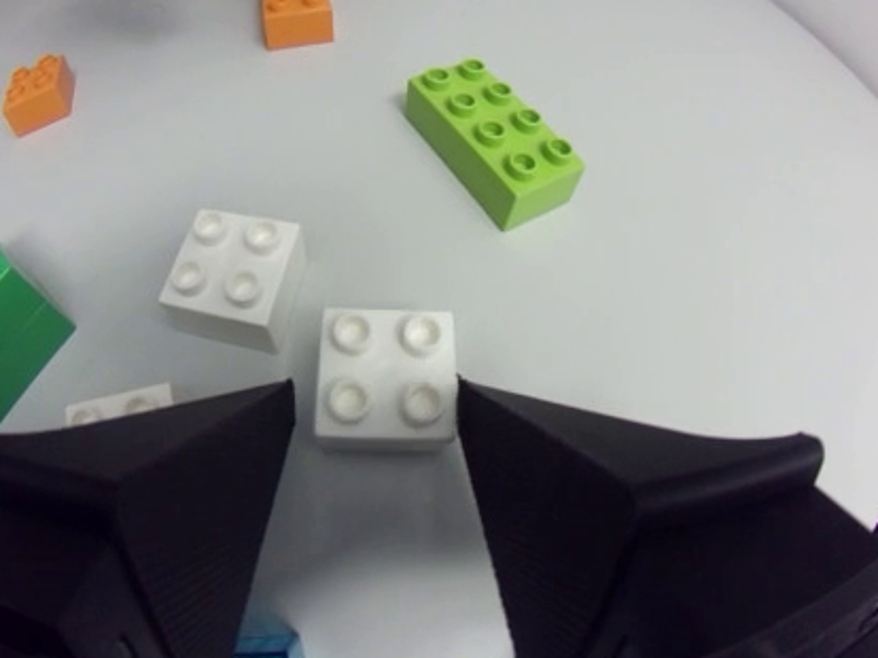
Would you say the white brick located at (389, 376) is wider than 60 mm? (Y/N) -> N
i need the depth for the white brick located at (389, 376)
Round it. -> 11 cm
